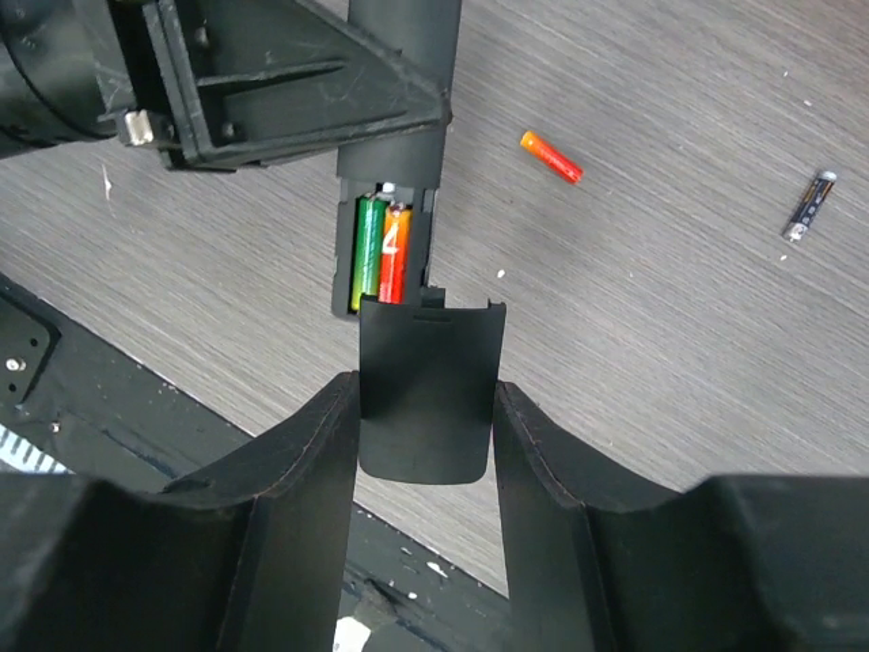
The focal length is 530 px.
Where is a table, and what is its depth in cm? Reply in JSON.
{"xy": [652, 340], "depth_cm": 33.7}
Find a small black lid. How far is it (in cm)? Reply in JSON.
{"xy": [432, 340], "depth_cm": 13.6}
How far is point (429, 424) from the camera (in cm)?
14.5
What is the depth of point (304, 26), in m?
0.172
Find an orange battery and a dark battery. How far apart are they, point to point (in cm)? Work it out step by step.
Orange battery: pixel (551, 156), depth ~ 32.0 cm
Dark battery: pixel (808, 207), depth ~ 30.8 cm
Difference across the image ~ 15.2 cm
Depth difference = 32.0 - 30.8 = 1.2 cm
Total distance = sqrt(difference across the image**2 + depth difference**2) = sqrt(15.2**2 + 1.2**2) = 15.2 cm
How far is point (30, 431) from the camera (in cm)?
39.2
